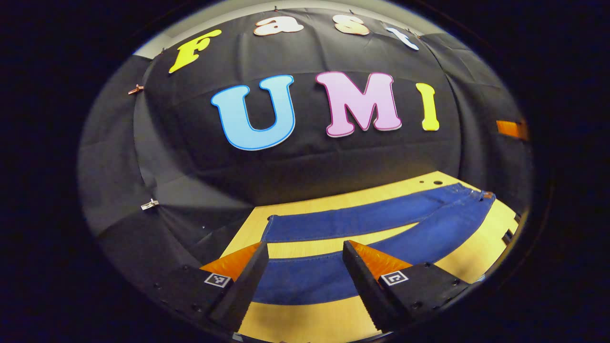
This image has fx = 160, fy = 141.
Depth of point (198, 249) from the viewer? About 20.1 in.
What's the camera depth reading for point (280, 264)? About 14.2 in.
Checking: how far is point (394, 176) from my camera right now? About 26.7 in.
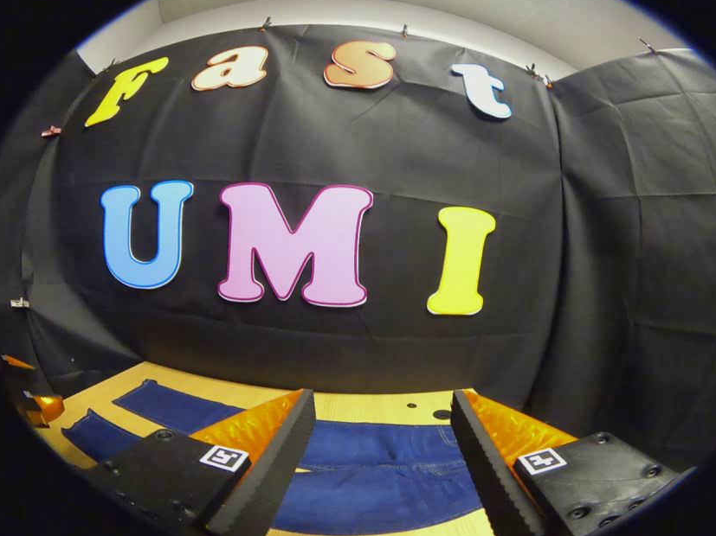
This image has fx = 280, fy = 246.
Depth of point (294, 139) from the viewer? About 21.8 in.
What's the camera depth reading for point (172, 401)? About 18.4 in.
Checking: how far is point (323, 394) from my camera right now? About 26.4 in.
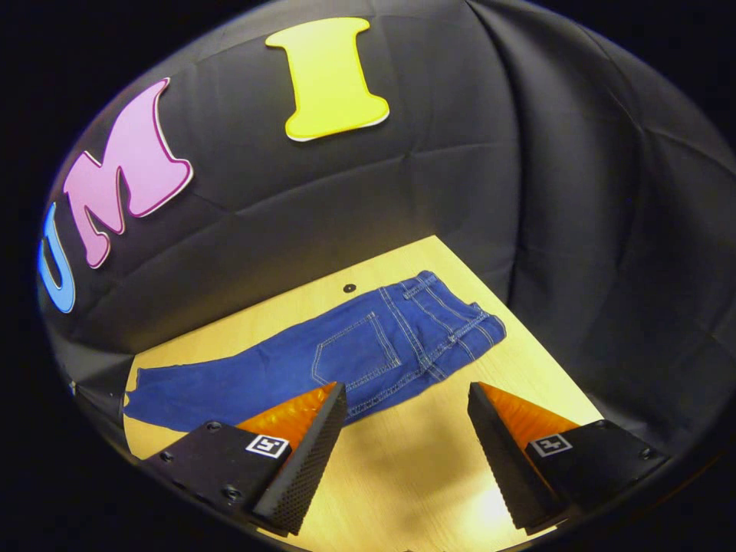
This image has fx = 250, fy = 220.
Depth of point (463, 429) from the viewer? About 7.5 in.
What's the camera depth reading for point (361, 245)? About 17.1 in.
Checking: how far is point (309, 218) from my camera right now? About 14.2 in.
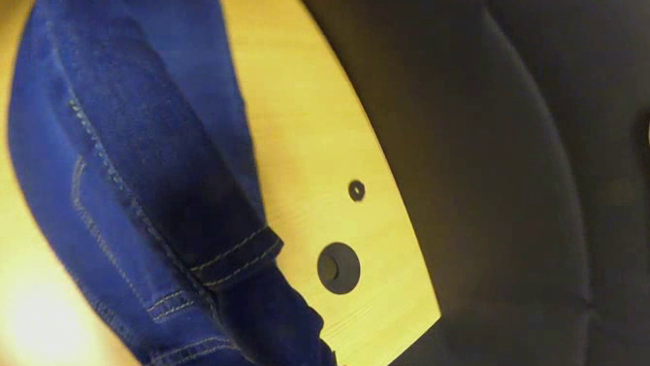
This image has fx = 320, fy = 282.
Depth of point (397, 6) from the viewer? About 9.5 in.
What's the camera depth reading for point (349, 312)? About 11.0 in.
Checking: how far is point (298, 235) from my camera right now? About 10.8 in.
